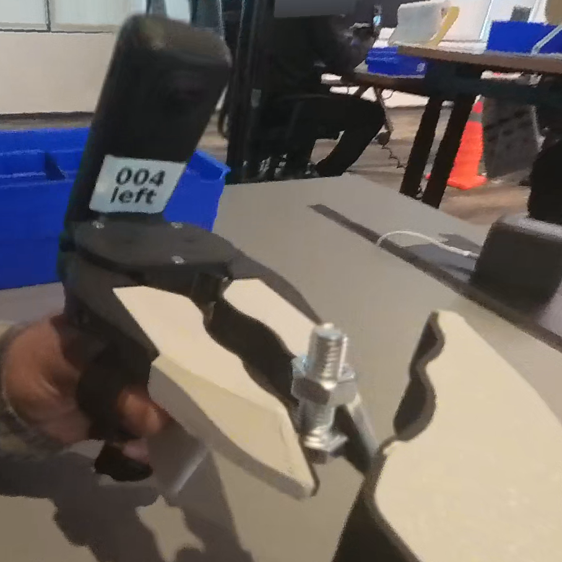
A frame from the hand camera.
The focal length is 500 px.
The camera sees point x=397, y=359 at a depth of 42.6 centimeters.
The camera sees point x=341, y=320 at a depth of 47.0 centimeters.
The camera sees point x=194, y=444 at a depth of 15.4 centimeters.
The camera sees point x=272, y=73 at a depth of 245.8 centimeters.
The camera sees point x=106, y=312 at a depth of 15.5 centimeters.
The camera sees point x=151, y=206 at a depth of 23.4 centimeters.
